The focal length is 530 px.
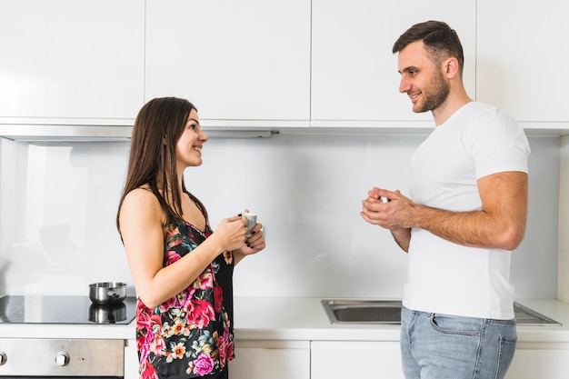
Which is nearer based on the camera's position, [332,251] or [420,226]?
[420,226]

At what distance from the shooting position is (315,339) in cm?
174

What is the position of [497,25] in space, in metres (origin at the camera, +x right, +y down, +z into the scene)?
(0.80, -0.61, 1.99)

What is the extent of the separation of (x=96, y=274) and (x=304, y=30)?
1.37 meters

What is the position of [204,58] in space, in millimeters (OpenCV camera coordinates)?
(-299, -487, 1973)

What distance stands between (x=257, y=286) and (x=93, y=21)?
4.14ft

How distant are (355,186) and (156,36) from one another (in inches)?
40.7

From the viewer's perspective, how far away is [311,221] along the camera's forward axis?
235 cm

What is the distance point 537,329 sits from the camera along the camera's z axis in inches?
69.3

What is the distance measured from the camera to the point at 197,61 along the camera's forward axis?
6.47 ft

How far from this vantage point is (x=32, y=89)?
6.49 feet

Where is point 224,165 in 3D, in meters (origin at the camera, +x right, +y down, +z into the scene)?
(-0.27, -0.10, 2.33)

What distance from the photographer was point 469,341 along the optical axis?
4.30 feet

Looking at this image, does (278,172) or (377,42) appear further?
(278,172)

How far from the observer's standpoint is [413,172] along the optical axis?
1548mm

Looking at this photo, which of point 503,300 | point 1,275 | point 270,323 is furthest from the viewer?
point 1,275

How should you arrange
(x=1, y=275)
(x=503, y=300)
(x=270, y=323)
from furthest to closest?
(x=1, y=275) → (x=270, y=323) → (x=503, y=300)

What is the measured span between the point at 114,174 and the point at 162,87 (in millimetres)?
570

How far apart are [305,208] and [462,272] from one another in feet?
3.49

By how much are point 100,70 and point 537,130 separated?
66.6 inches

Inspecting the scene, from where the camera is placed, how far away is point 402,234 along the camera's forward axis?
1604 mm

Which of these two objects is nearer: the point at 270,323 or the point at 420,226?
the point at 420,226

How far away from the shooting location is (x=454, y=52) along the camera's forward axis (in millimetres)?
1464
